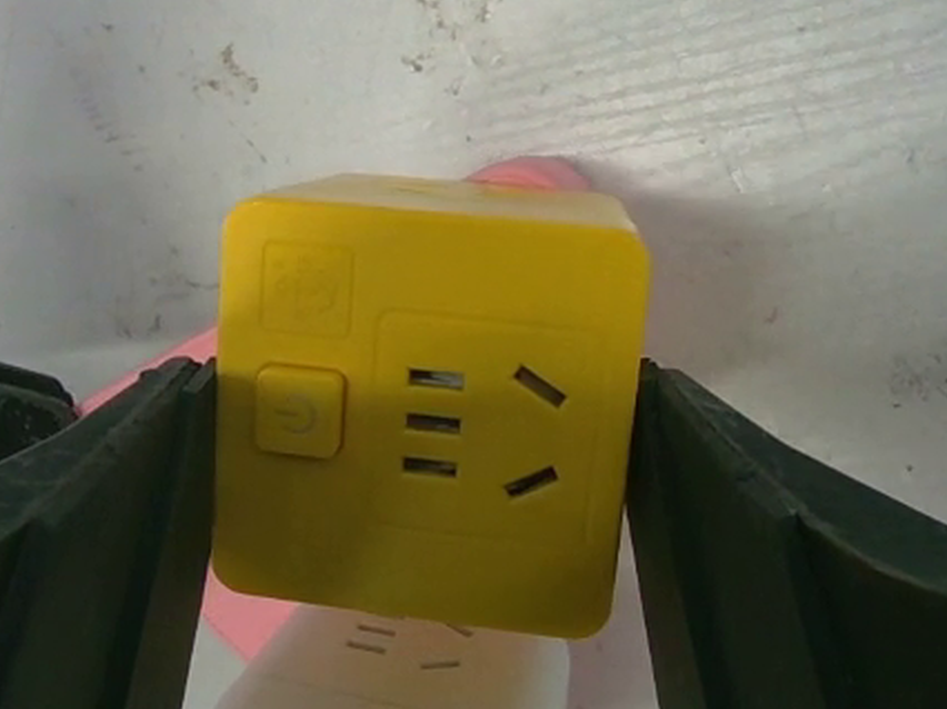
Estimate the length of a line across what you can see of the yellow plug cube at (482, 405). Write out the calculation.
Real span ≈ 5.7 cm
Edge pixels: (218, 379), (630, 420)
Span in the image = √((630 − 218)² + (420 − 379)²) = 414 px
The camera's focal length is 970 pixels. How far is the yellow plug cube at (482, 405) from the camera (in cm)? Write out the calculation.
Distance = focal length × real span ÷ span in the image = 970 × 5.7 ÷ 414 = 13.4 cm
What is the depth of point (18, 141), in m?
0.29
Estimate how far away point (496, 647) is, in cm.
17.6
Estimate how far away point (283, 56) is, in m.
0.25
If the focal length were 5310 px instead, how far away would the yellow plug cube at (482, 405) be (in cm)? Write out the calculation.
Distance = focal length × real span ÷ span in the image = 5310 × 5.7 ÷ 414 = 73.1 cm
